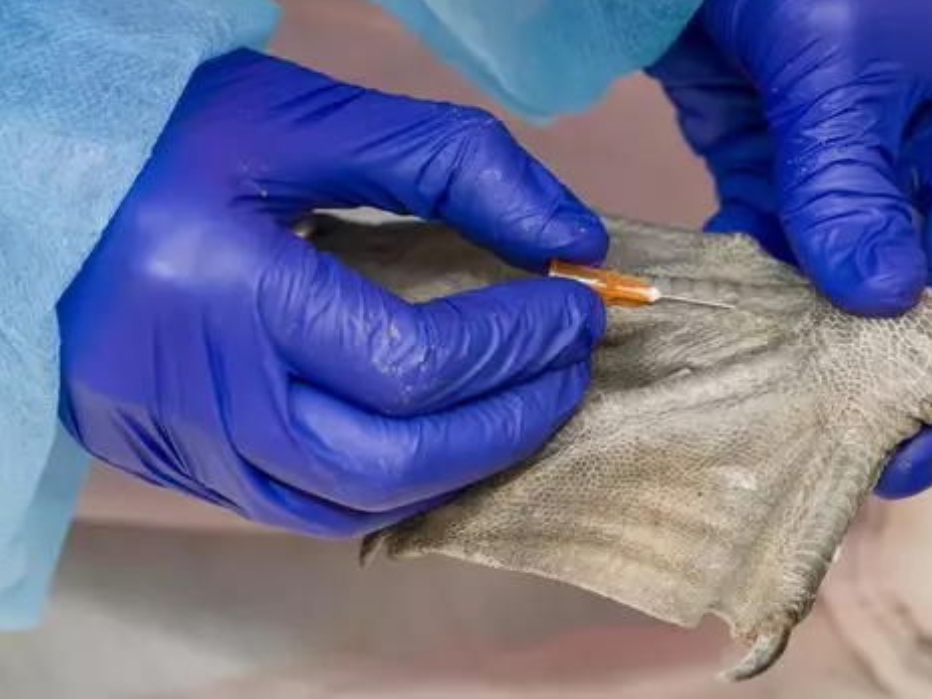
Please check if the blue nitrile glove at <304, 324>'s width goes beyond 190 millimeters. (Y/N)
N
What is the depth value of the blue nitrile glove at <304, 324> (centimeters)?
Approximately 39.7 centimeters
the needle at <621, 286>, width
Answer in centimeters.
Approximately 0.7 centimeters
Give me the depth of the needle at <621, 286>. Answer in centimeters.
Approximately 43.2 centimeters
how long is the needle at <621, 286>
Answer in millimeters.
Approximately 41 millimeters
